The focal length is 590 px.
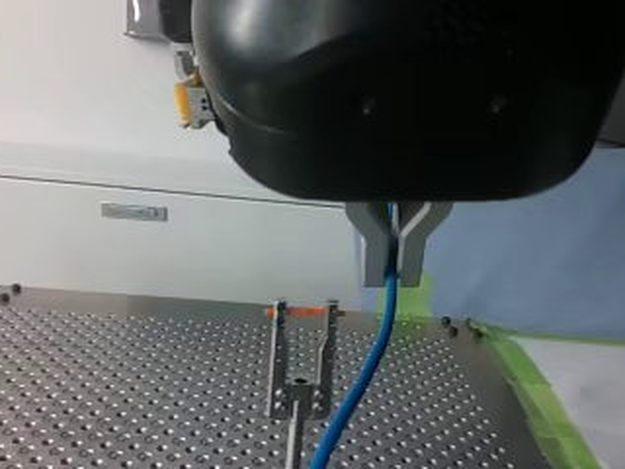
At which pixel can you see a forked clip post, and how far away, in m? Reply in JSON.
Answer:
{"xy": [301, 391], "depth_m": 0.296}

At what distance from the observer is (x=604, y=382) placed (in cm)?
60.3

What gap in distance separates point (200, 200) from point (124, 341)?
1.892ft

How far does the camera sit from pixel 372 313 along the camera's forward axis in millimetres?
724

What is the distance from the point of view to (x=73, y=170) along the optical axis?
1164 millimetres

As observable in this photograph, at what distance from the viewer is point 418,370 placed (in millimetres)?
583

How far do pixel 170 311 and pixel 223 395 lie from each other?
0.19 m

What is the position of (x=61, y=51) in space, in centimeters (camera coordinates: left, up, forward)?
(53.8, 39.2, 132.7)

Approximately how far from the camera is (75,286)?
3.875ft

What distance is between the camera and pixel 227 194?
114.9 cm

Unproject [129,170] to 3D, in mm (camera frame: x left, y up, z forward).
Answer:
(363, 126, 1214)

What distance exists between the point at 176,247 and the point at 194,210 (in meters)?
0.08

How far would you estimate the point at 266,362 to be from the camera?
0.57 meters

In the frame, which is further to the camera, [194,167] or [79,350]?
[194,167]

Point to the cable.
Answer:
(364, 372)

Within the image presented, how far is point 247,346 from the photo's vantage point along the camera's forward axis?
0.60 m

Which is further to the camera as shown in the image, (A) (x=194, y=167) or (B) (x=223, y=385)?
(A) (x=194, y=167)

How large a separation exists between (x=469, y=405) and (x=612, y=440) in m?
0.12

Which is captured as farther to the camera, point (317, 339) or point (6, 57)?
point (6, 57)
